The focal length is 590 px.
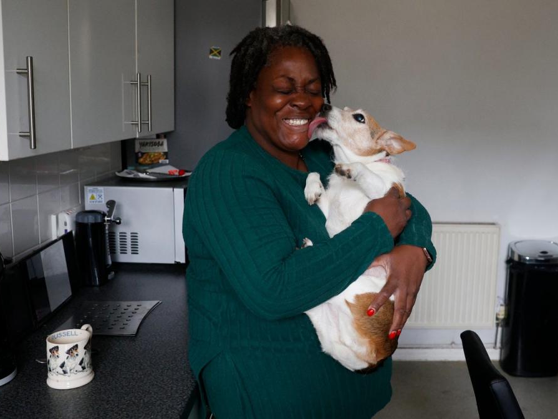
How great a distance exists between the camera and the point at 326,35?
3.66 m

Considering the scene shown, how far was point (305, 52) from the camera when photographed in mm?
1421

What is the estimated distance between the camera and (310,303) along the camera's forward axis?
1173 millimetres

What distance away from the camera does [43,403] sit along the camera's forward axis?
1.29 meters

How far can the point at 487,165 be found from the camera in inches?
151

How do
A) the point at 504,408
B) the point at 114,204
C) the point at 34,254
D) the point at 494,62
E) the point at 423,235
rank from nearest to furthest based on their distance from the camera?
the point at 504,408
the point at 423,235
the point at 34,254
the point at 114,204
the point at 494,62

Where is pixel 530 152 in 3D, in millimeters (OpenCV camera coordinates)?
(1618, -364, 3808)

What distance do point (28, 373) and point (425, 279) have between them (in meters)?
2.84

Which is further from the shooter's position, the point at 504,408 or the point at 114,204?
the point at 114,204

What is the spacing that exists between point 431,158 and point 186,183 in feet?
6.26

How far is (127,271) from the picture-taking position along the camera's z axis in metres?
2.39

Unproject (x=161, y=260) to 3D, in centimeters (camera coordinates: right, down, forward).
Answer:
(-47, 20, 240)

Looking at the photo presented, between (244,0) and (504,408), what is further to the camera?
(244,0)

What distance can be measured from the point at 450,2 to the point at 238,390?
3.06 meters

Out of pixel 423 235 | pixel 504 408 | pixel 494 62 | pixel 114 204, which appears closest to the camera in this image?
pixel 504 408

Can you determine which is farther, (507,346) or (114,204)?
(507,346)

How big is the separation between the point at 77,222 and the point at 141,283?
325 mm

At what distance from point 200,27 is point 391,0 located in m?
1.43

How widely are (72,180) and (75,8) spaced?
858 mm

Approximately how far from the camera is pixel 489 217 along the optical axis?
387 cm

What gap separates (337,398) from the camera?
4.46 feet

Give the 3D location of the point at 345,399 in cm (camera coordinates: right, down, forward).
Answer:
(15, 44, 137)

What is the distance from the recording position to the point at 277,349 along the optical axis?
130 cm
